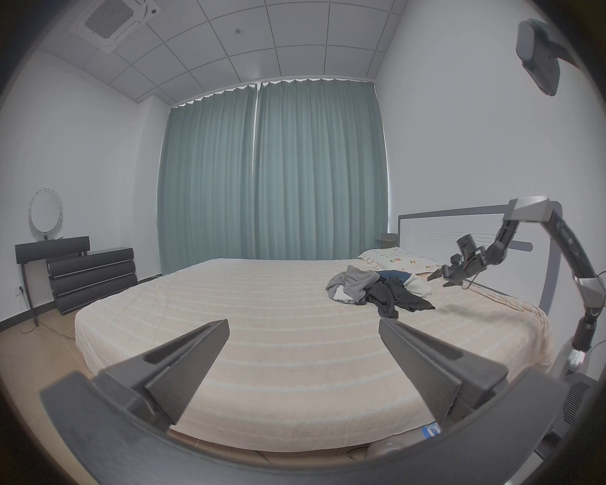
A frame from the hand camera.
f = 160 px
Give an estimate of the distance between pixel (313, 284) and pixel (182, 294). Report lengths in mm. 723 mm.
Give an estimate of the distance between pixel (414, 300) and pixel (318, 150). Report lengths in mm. 1885 mm.
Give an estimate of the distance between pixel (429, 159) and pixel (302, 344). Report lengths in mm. 1531 mm.
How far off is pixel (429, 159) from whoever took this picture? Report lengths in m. 1.027 m.
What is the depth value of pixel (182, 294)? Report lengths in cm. 71.3 cm.
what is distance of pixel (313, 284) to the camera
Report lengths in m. 0.942 m.
